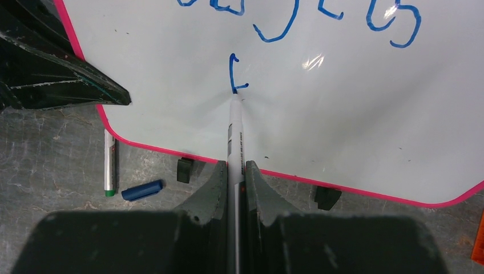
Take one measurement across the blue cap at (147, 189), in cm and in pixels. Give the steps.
Real size: about 4.3 cm
Opposite edges: (123, 197), (162, 185)
Size in the image = sqrt((162 - 123)^2 + (197 - 185)^2) = 41 px
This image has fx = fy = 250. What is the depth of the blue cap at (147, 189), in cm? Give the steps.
Distance from the camera = focal length * real size / size in the image = 250 * 4.3 / 41 = 26.2 cm
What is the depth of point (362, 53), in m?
0.148
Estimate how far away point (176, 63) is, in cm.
17.8
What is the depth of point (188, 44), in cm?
16.5
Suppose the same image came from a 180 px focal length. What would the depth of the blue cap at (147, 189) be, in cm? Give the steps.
Distance from the camera = focal length * real size / size in the image = 180 * 4.3 / 41 = 18.9 cm
